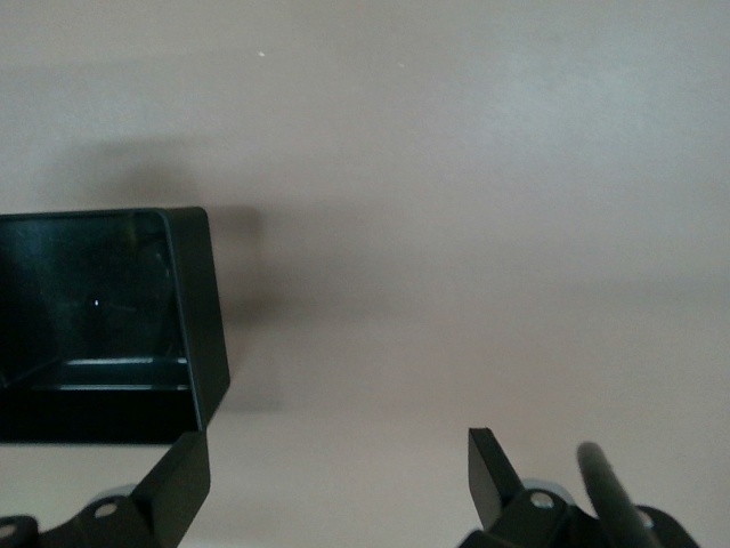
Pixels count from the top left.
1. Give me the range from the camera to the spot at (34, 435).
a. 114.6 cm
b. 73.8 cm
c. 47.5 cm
c
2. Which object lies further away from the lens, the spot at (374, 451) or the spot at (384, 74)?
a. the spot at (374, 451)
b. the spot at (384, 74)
a
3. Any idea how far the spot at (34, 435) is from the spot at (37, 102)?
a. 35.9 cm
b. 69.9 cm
a
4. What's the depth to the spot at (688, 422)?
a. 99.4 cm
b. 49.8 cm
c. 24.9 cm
b
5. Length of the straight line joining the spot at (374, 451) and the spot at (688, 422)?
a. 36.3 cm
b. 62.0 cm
a
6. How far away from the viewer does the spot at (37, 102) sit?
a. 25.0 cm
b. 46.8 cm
b
